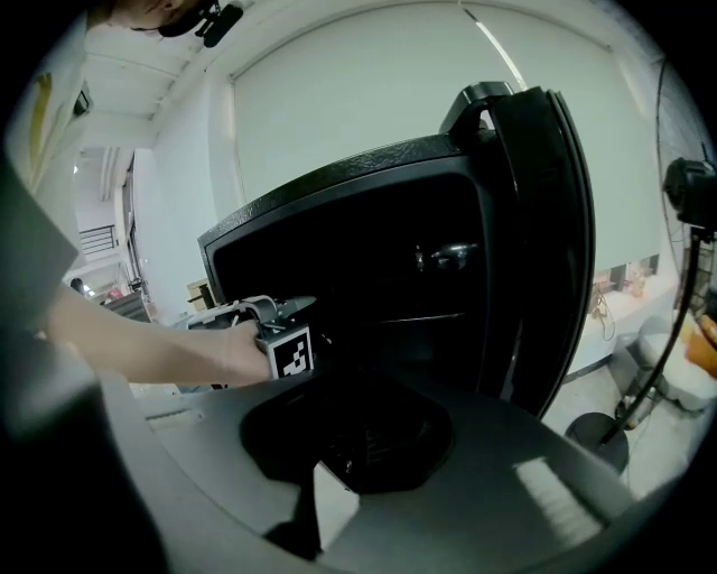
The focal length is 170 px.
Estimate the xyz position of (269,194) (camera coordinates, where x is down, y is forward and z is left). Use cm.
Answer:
(-9.0, 14.4, 8.8)

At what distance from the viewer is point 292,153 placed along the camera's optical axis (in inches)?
26.74

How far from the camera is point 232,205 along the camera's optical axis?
79.9 centimetres

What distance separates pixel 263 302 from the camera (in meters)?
0.174

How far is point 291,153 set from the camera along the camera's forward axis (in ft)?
2.230

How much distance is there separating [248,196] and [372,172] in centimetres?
107.2

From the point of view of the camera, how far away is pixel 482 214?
0.332 ft

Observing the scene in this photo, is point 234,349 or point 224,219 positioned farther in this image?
point 224,219

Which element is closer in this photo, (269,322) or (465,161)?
(465,161)

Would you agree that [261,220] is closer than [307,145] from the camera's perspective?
Yes

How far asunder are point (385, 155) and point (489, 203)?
0.275 feet

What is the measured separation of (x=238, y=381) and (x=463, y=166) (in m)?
0.261

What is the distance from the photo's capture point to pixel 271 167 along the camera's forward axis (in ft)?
2.406

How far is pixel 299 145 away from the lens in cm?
65.8

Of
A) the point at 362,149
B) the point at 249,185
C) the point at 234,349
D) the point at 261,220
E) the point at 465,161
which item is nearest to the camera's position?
the point at 465,161

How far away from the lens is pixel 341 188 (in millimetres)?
126

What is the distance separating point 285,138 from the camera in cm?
66.1

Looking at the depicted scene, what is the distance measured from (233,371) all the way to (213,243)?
17.1 cm

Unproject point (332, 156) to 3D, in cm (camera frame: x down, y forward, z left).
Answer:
(-57.7, 64.3, 11.7)

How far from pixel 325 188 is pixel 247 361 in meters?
0.171

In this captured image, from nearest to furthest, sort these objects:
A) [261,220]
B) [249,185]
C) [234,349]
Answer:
[234,349] < [261,220] < [249,185]

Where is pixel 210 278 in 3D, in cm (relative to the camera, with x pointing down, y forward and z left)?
(-1.1, 20.8, 22.4)

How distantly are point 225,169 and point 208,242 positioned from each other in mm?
1000
